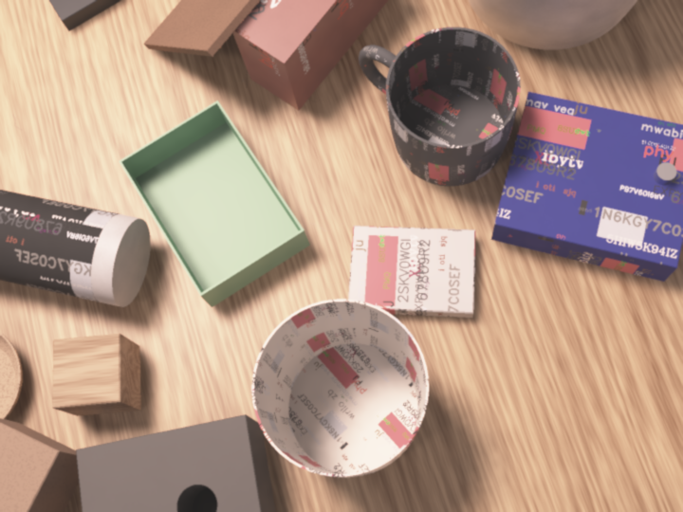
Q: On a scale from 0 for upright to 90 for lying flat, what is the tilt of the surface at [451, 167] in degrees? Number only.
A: 2
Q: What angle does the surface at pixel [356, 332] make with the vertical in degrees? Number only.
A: 4
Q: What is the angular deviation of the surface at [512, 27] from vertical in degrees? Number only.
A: 9
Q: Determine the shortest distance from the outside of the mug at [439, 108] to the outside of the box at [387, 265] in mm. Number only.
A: 35
